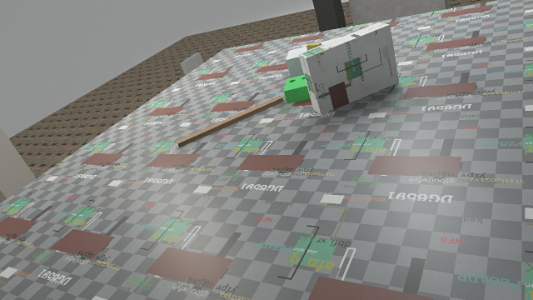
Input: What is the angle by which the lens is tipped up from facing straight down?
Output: roughly 63°
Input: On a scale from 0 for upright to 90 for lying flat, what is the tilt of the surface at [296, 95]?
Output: roughly 0°
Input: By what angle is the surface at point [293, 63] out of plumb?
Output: roughly 1°
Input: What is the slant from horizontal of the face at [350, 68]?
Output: roughly 90°
